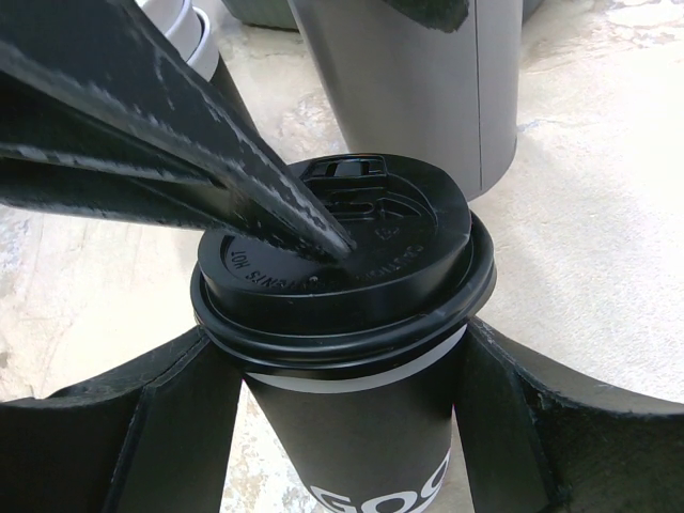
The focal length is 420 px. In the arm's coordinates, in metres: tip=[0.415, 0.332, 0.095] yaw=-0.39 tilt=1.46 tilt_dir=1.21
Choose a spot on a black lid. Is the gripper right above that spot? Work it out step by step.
Black lid: at (404, 213)
Spot straight below the gripper: (390, 380)
Error right in the image ≈ 0.027 m
Error up in the image ≈ 0.014 m
Image right, in the arm's axes = (cos(yaw), sin(yaw)) = (cos(-0.39), sin(-0.39)) = (0.925, -0.380)
Image up, in the arm's axes = (-sin(yaw), cos(yaw)) = (0.380, 0.925)
Move = error right · image right + error up · image up = 0.027 · (0.925, -0.380) + 0.014 · (0.380, 0.925) = (0.030, 0.003) m
New position = tip + move = (0.415, 0.332) + (0.030, 0.003) = (0.445, 0.335) m
Length of the move = √(0.030² + 0.003²) = 0.030 m
Lined up (within 0.02 m)? 0.030 ≥ 0.02, so no
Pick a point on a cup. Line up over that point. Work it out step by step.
Cup: at (340, 346)
Spot straight below the gripper: (390, 380)
Error right in the image ≈ 0.013 m (as if seen from straight overhead; perspective puts the point's pixel left of the landing spot)
Error up in the image ≈ -0.034 m (as if seen from straight overhead; perspective puts the point's pixel above the landing spot)
Image right, in the arm's axes = (cos(yaw), sin(yaw)) = (cos(-0.39), sin(-0.39)) = (0.925, -0.380)
Image up, in the arm's axes = (-sin(yaw), cos(yaw)) = (0.380, 0.925)
Move = error right · image right + error up · image up = 0.013 · (0.925, -0.380) + (-0.034) · (0.380, 0.925) = (-0.001, -0.036) m
New position = tip + move = (0.415, 0.332) + (-0.001, -0.036) = (0.414, 0.296) m
Length of the move = √((-0.001)² + (-0.036)²) = 0.036 m
Lined up before the move (within 0.02 m)? 0.036 ≥ 0.02, so no
